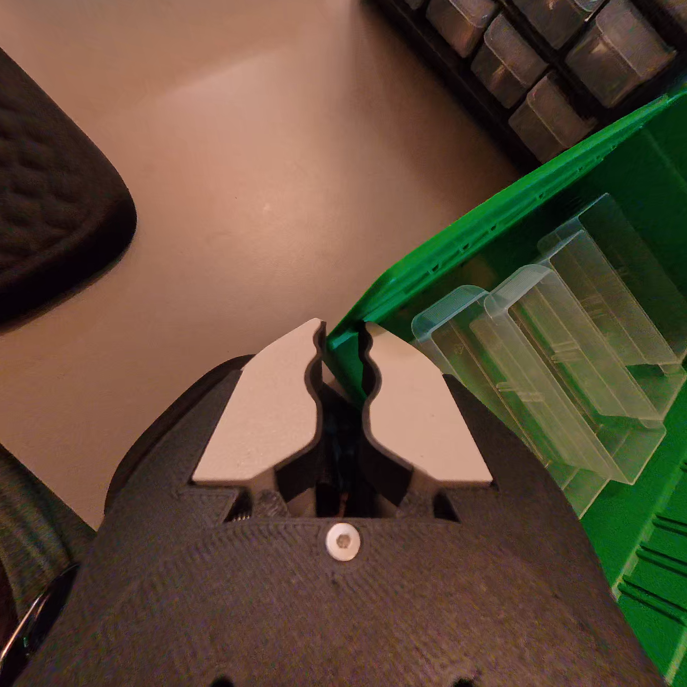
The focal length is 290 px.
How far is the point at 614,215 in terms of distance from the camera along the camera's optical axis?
243 mm

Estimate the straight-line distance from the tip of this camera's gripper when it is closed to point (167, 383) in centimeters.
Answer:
10.5

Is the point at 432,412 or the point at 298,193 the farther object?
the point at 298,193

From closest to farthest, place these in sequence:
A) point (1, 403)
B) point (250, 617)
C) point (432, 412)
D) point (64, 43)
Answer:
point (250, 617)
point (432, 412)
point (1, 403)
point (64, 43)

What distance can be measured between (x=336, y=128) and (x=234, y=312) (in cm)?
17.5

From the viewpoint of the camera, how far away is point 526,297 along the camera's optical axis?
0.229 m

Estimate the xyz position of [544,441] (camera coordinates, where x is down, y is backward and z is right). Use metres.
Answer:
(0.073, -0.214, 0.149)

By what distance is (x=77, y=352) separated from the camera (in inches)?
6.05

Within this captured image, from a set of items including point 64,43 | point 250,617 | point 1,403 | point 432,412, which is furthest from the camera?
point 64,43

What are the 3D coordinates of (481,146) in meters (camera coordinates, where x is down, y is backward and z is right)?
(-0.189, -0.277, 0.132)

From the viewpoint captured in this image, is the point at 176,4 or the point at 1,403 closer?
the point at 1,403

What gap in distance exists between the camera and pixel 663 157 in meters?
0.211

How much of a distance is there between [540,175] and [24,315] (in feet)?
0.859

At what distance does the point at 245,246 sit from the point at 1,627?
0.772 feet

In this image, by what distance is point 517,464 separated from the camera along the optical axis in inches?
2.66

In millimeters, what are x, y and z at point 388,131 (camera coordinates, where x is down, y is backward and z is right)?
(-183, -248, 39)

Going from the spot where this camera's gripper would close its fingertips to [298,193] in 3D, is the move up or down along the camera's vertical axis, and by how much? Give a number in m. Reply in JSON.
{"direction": "up", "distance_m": 0.102}

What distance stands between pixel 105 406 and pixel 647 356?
37.9cm

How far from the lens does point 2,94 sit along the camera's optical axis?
0.154 metres

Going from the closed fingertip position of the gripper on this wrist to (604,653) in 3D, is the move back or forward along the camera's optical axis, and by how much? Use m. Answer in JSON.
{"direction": "back", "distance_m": 0.104}

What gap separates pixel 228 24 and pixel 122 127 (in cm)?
12.9

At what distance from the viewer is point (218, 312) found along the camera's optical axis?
0.585 ft

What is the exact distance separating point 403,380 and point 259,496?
0.053 m

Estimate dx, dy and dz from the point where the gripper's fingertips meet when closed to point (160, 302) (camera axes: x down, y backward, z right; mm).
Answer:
(-16, -25, -108)

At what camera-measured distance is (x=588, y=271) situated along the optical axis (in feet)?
0.766

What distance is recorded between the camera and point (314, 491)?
0.155 meters

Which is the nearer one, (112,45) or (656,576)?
(656,576)
